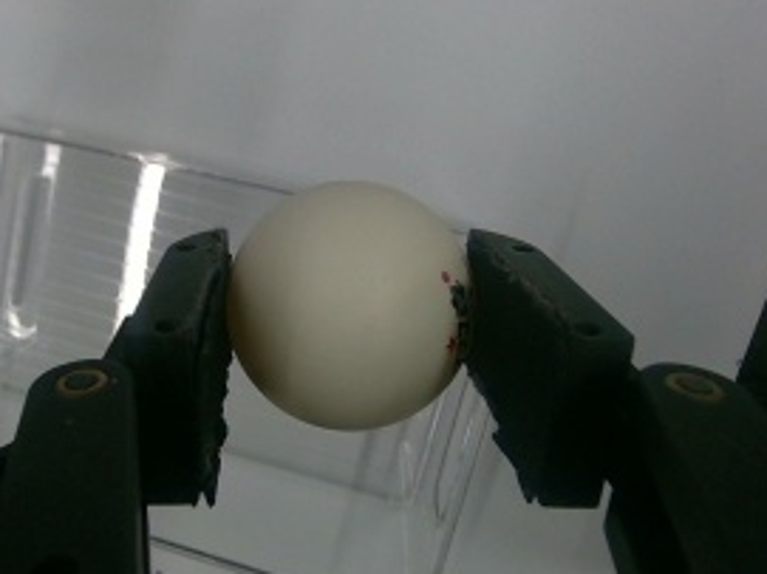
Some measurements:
### Does the white ball at (x=349, y=275) fit in 2 cm of space side to side?
(A) Yes (B) No
B

